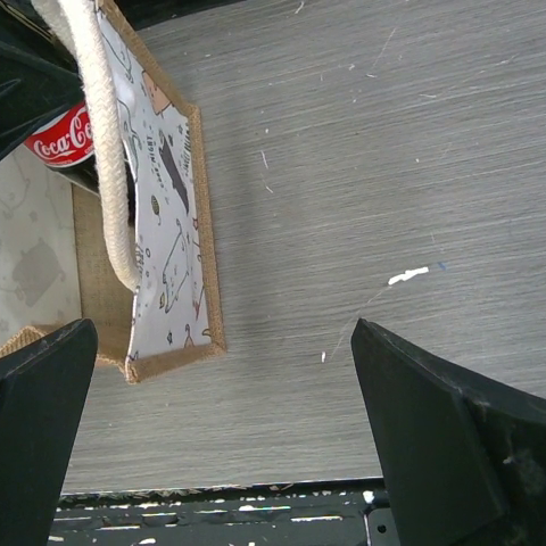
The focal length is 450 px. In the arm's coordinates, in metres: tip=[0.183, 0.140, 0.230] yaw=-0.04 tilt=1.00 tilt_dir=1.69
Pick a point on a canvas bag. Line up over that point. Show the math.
Canvas bag: at (165, 327)
Where the gripper would land: (290, 329)
Gap right in the picture ≈ -0.067 m
Gap up in the picture ≈ 0.001 m
Picture right, in the arm's axes = (cos(yaw), sin(yaw)) = (cos(-0.04), sin(-0.04)) = (0.999, -0.040)
Picture up, in the arm's axes = (-sin(yaw), cos(yaw)) = (0.040, 0.999)
Move = gap right × picture right + gap up × picture up = -0.067 × (0.999, -0.040) + 0.001 × (0.040, 0.999) = (-0.067, 0.004) m
New position = tip + move = (0.183, 0.140) + (-0.067, 0.004) = (0.116, 0.144) m
Length of the move = √((-0.067)² + 0.004²) = 0.067 m
Lined up already (within 0.02 m)? 0.067 ≥ 0.02, so no
